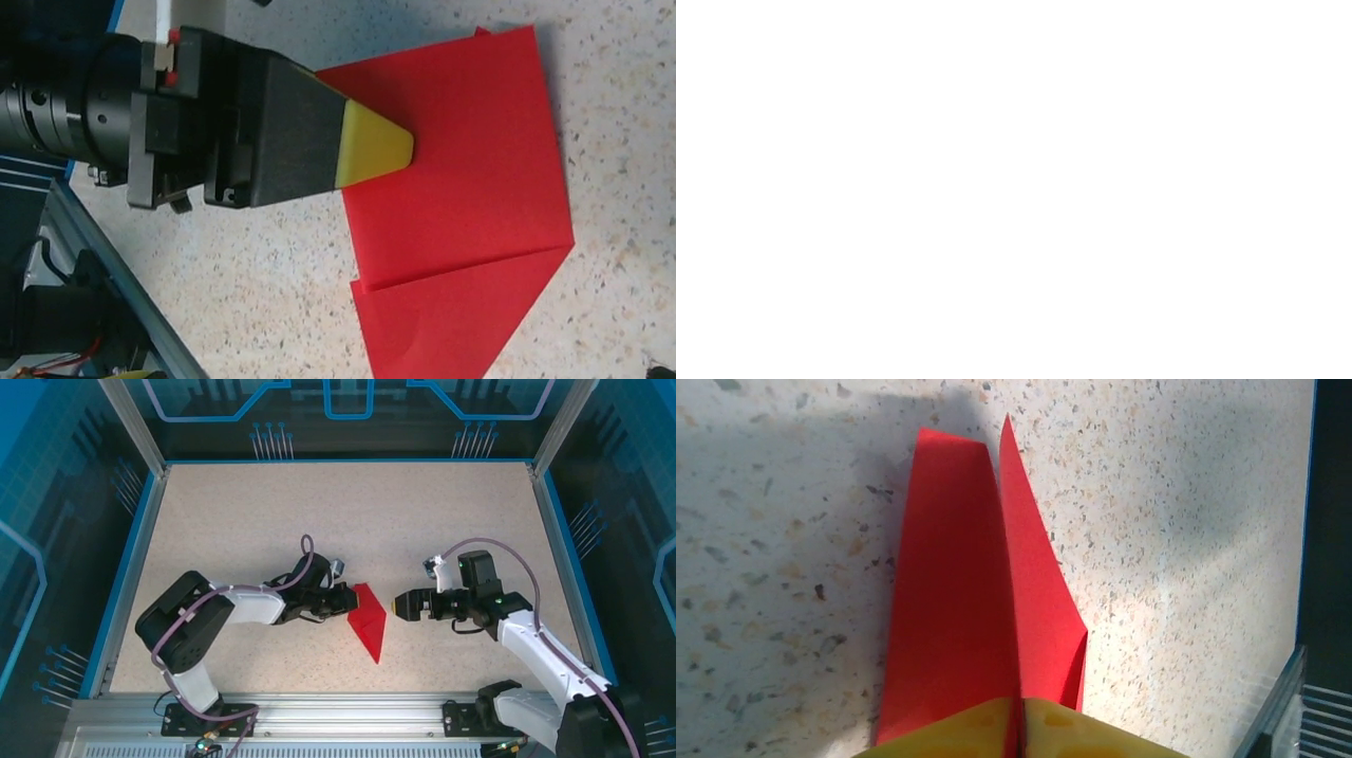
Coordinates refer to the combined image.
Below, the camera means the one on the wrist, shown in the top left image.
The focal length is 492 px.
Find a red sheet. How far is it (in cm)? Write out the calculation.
Pixel: (464, 222)
Edges: (357, 266), (572, 230)
Apparent span = √((572 - 357)² + (266 - 230)²) = 218 px
True span ≈ 9.5 cm
Distance from the camera = focal length × true span / apparent span = 492 × 9.5 / 218 = 21.4 cm
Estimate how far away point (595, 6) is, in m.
0.205
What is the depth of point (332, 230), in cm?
29.0
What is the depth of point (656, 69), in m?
0.185
